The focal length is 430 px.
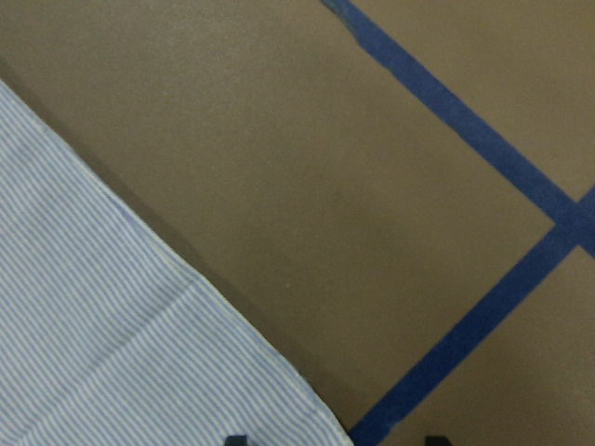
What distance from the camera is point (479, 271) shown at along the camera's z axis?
151mm

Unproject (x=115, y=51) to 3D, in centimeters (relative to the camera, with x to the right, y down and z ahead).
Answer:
(-7.4, -6.9, 17.4)

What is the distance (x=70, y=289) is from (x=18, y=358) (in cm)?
3.3

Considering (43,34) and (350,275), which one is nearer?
(350,275)

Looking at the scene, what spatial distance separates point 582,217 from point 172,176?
15.0 centimetres

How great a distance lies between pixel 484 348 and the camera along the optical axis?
0.488 feet

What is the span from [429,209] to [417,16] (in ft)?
0.241

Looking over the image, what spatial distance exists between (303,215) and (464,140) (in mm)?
64

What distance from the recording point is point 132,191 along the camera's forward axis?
0.168 metres

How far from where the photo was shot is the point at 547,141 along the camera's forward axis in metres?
0.153

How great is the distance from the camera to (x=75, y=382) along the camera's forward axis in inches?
6.33

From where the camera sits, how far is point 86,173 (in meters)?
0.169

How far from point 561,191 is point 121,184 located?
16.3 centimetres

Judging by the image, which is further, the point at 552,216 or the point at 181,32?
the point at 181,32

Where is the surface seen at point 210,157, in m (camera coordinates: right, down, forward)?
(-0.034, -0.025, 0.166)

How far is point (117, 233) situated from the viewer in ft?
0.542

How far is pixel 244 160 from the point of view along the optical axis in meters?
0.164

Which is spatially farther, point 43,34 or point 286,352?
point 43,34

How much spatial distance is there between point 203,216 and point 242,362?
0.056 meters

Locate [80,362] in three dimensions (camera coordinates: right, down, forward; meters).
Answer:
(-0.082, 0.053, 0.161)

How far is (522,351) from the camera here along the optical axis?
147mm
